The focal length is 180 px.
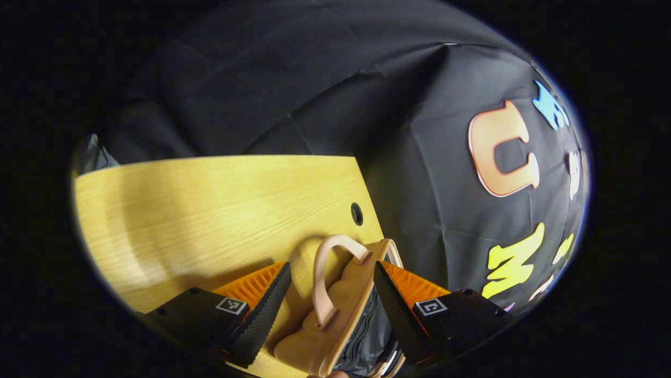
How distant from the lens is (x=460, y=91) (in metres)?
0.29

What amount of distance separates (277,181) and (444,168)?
0.38 meters

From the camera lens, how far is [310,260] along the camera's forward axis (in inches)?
7.08

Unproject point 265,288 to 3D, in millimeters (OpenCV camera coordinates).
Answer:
(-46, 73, 87)

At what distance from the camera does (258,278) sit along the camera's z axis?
0.10 metres

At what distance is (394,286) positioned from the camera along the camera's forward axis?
92 millimetres

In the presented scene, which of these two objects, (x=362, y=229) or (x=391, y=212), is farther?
(x=391, y=212)

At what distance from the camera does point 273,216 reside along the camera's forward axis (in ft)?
0.54

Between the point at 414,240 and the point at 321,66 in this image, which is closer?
the point at 321,66

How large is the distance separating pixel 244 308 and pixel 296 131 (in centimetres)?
52.3

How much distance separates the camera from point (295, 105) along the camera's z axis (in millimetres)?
415

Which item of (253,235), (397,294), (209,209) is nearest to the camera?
(397,294)

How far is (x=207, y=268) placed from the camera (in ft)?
0.28

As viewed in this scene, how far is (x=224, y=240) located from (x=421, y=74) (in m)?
0.53

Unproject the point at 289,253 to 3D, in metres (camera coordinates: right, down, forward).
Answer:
(-0.048, 0.075, 0.160)

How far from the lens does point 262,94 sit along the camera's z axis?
0.35 metres

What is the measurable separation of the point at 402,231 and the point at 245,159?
42.2cm

